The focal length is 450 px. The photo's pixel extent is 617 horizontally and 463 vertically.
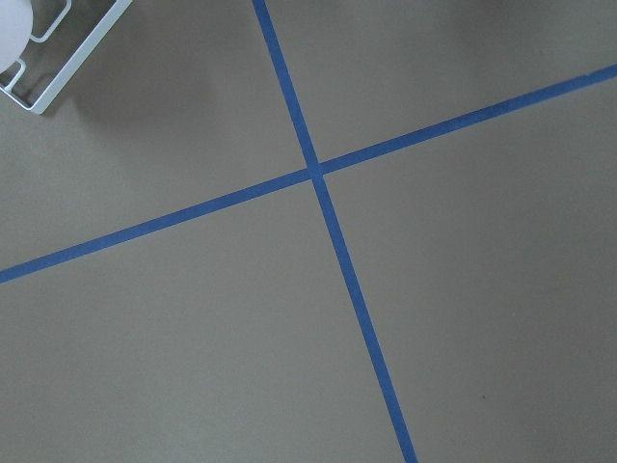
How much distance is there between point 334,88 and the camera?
37.0cm

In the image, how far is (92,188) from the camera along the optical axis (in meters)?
0.377

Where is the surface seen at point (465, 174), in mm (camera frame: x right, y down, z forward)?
(128, -49, 368)

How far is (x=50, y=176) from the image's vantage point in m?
0.378

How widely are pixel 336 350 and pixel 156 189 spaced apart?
202 millimetres

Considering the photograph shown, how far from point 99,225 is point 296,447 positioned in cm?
24.9

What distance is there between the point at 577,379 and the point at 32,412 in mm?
459

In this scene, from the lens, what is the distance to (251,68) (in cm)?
37.2

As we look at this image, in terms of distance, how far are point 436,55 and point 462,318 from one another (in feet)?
0.713

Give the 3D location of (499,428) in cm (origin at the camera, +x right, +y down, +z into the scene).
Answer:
(15.8, 16.1, 37.0)

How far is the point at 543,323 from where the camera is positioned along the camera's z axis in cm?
36.7

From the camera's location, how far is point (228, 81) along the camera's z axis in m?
0.373

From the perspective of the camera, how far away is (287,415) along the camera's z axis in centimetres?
37.5

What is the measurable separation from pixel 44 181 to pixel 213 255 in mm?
156

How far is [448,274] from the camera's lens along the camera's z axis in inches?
14.54

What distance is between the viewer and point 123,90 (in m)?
0.375

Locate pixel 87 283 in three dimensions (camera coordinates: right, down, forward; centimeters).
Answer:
(-18.7, 4.1, 37.8)

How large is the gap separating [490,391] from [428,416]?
55mm
